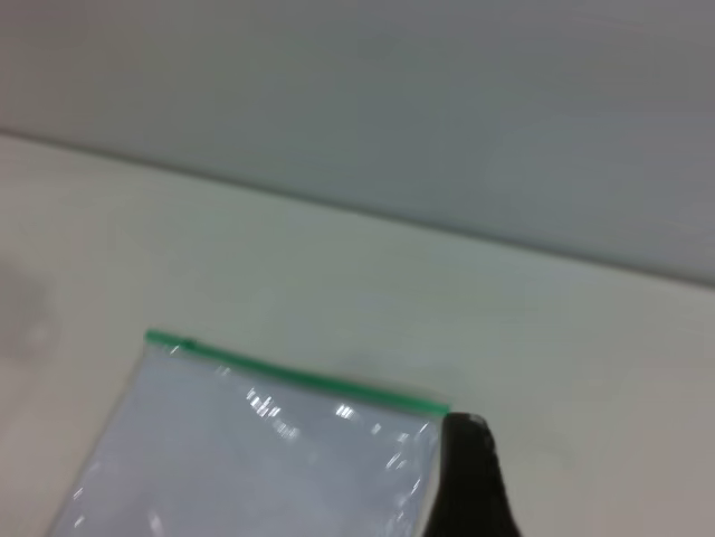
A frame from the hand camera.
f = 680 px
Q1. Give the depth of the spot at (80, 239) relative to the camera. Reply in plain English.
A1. Its depth is about 79.4 cm.

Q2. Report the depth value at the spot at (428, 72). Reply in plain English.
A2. About 58.6 cm.

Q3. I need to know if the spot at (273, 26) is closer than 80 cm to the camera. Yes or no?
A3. yes

